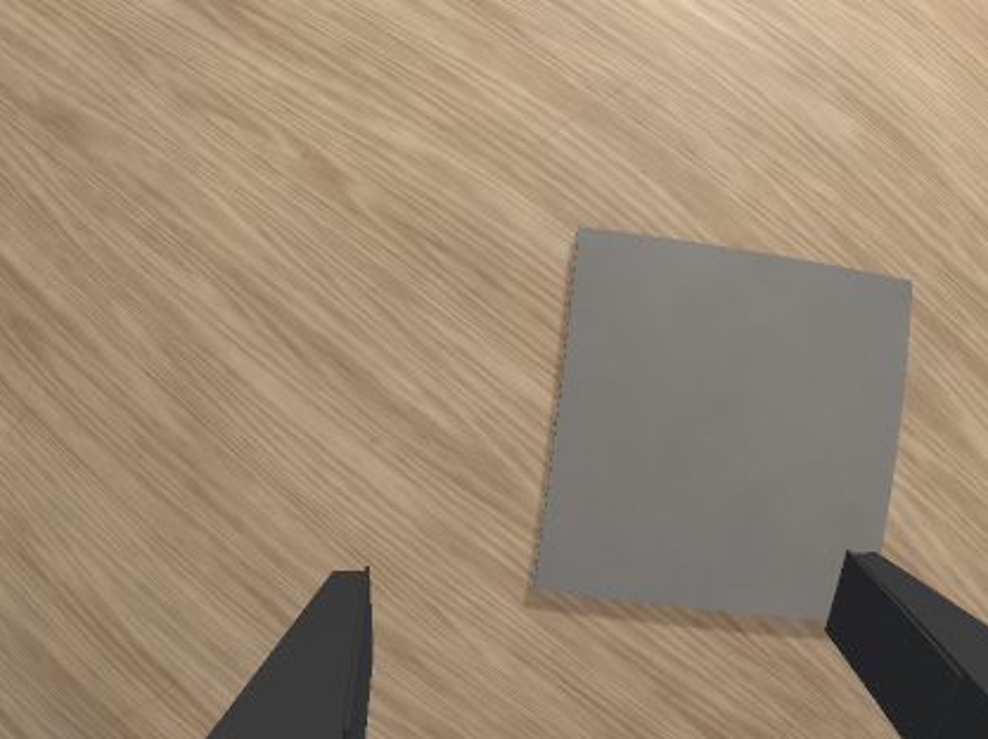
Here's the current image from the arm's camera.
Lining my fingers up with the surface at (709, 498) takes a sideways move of five centimetres right.
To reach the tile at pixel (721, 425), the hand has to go right.
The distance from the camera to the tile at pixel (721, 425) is twenty-one centimetres.
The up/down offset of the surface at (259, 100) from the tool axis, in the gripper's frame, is nine centimetres up.
